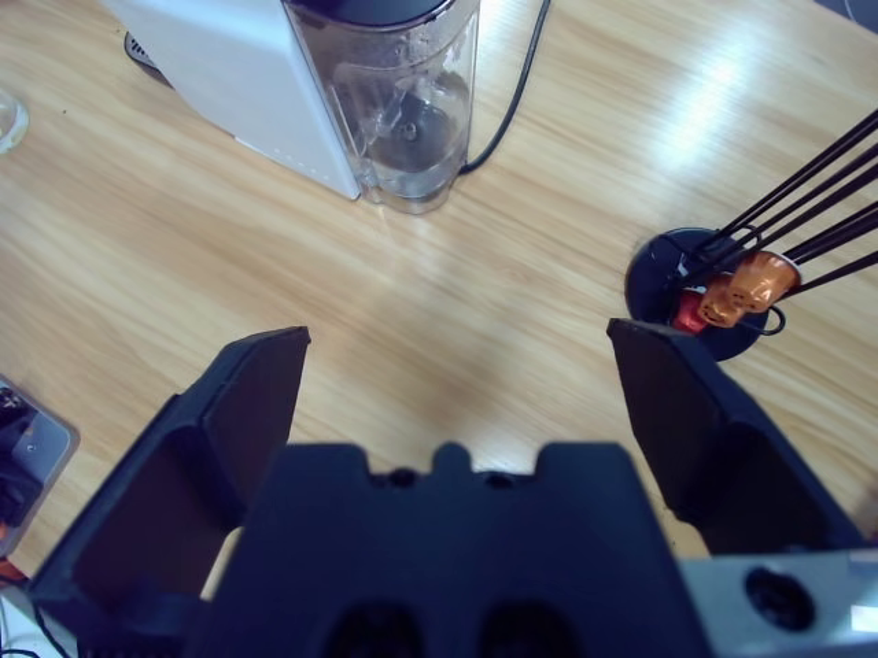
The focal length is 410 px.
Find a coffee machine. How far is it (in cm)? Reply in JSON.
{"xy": [346, 89], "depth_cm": 22.3}
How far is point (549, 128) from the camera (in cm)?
36.0
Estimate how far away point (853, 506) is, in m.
0.299
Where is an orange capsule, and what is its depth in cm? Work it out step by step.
Pixel: (763, 277)
Edge pixels: (745, 260), (777, 299)
Size in the image = sqrt((777 - 745)**2 + (299 - 260)**2) = 50 px
Real size ~ 2.9 cm
Distance = focal length * real size / size in the image = 410 * 2.9 / 50 = 23.8 cm
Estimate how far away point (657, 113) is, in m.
0.361
